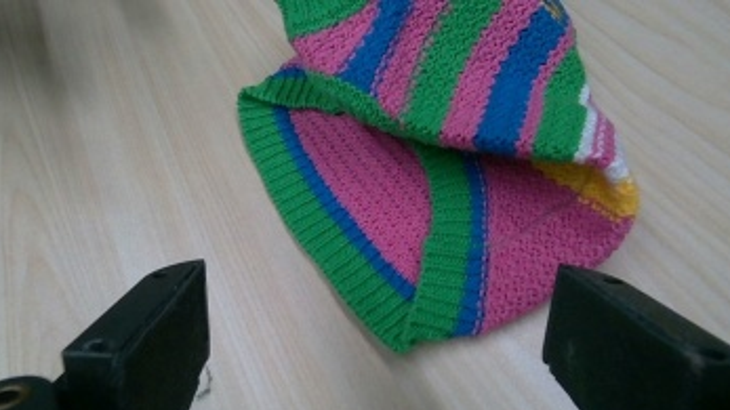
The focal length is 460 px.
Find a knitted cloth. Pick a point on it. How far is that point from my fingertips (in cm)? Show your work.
Where the fingertips would meet: at (367, 287), depth: about 11.2 cm
Knitted cloth: at (430, 133), depth: about 16.2 cm
Ahead = object depth - fingertip depth = 16.2 - 11.2 = 5.0 cm
Right of the fingertips: about 2.6 cm
Down from the fingertips: about -5.1 cm
Distance = sqrt(ahead^2 + right^2 + down^2) = sqrt(5.0^2 + 2.6^2 + (-5.1)^2) = 7.6 cm
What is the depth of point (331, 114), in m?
0.209
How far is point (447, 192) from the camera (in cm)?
18.1
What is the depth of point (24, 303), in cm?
20.0
